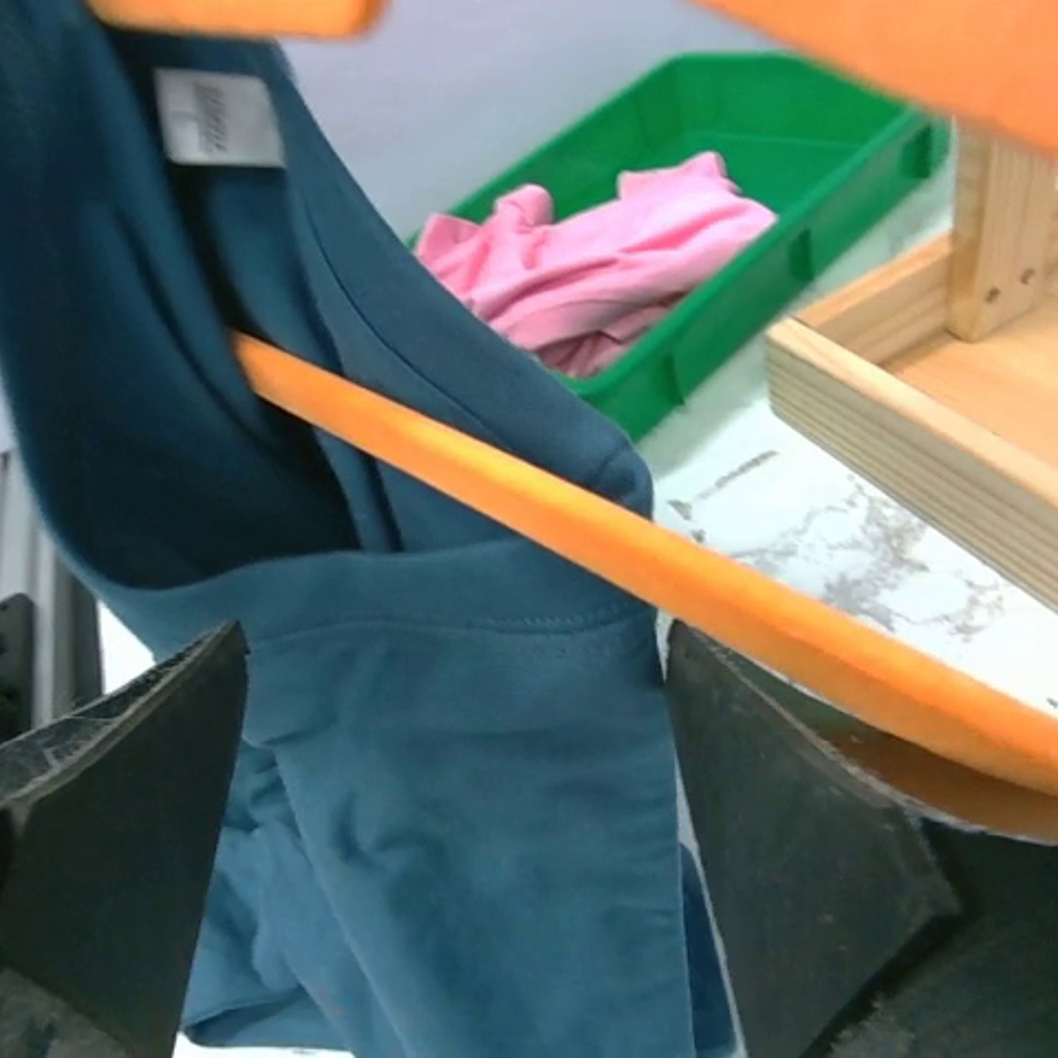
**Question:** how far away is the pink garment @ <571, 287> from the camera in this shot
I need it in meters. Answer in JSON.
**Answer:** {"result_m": 0.471}

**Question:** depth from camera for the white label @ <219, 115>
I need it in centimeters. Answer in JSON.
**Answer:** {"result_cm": 12.9}

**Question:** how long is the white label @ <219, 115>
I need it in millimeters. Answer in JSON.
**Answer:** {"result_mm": 17}

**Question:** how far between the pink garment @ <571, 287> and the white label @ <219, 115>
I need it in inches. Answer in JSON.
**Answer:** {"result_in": 14.2}

